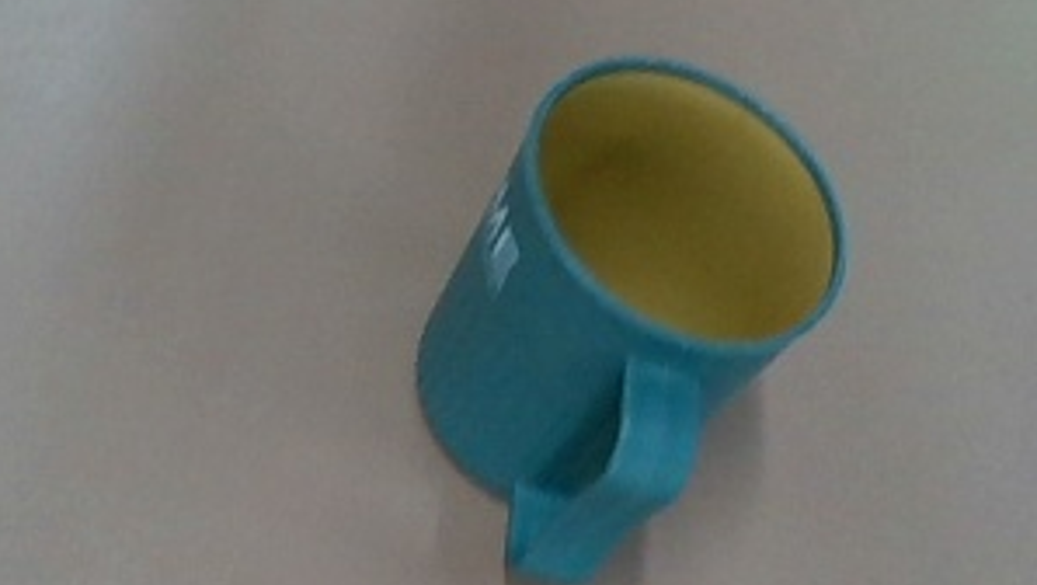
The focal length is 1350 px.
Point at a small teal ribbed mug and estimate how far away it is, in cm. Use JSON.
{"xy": [659, 245], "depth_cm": 34.4}
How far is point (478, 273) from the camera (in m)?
0.317
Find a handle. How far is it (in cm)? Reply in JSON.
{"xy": [565, 534], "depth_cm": 31.7}
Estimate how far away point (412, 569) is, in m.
0.337
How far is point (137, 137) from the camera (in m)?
0.378
